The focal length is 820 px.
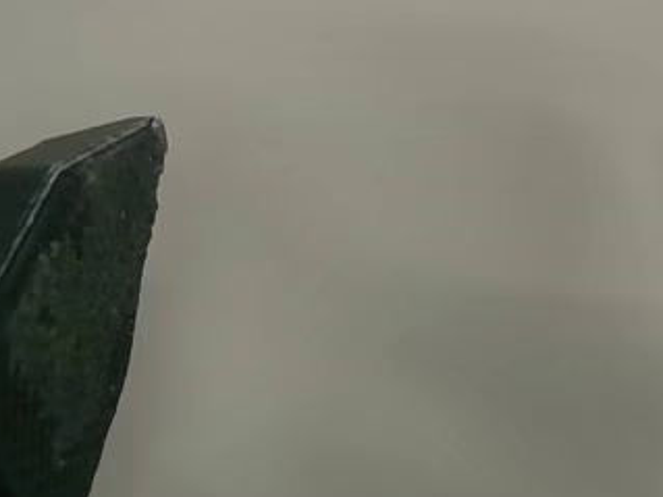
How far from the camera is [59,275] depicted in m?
0.071

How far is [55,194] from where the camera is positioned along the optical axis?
0.229 feet

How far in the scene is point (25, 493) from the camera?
0.216 feet

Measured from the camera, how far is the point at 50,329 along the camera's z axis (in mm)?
70

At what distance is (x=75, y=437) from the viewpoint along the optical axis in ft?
0.245

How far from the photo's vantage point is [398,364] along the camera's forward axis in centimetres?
11.0

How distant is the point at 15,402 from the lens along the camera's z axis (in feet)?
0.212
